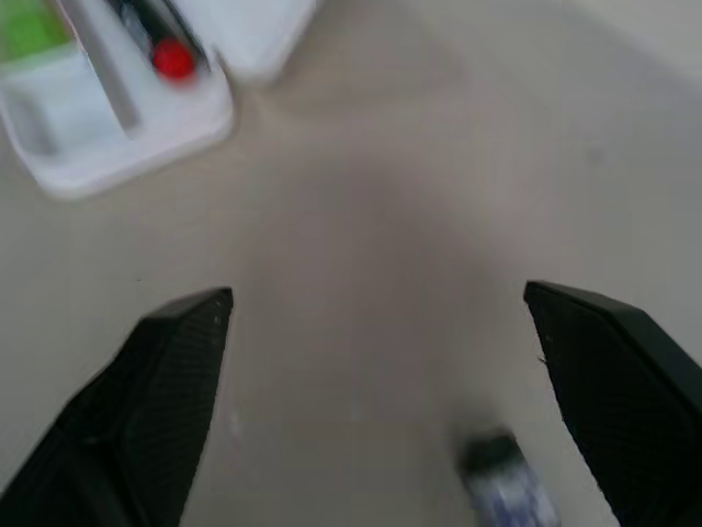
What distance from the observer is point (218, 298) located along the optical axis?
3.73 inches

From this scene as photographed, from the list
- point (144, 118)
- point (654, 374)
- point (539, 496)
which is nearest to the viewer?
point (654, 374)

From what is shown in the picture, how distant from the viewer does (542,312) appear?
95 millimetres

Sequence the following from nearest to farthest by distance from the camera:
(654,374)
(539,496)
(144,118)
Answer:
(654,374) → (539,496) → (144,118)

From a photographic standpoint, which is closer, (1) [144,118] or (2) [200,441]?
(2) [200,441]

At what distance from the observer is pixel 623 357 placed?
0.067 metres

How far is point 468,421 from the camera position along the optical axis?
0.426ft

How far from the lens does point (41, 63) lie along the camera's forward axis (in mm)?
207

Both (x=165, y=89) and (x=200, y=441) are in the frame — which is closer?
(x=200, y=441)

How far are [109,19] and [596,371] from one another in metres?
0.270

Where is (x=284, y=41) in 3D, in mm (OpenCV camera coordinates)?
(-24, -88, 173)

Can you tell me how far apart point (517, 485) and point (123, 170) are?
184mm

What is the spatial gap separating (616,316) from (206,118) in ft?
0.589

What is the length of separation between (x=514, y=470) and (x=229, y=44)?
203mm

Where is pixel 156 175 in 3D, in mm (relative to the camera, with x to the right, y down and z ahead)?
(-83, -38, 189)

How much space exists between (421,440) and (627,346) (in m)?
0.076

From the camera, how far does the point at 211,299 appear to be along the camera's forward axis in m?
0.090

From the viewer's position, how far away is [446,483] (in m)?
0.124

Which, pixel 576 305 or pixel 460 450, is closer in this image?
pixel 576 305

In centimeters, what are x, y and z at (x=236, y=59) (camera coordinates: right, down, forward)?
(-4.9, -9.1, 19.5)

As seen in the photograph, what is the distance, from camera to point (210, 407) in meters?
0.085

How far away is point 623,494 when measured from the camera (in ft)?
0.221
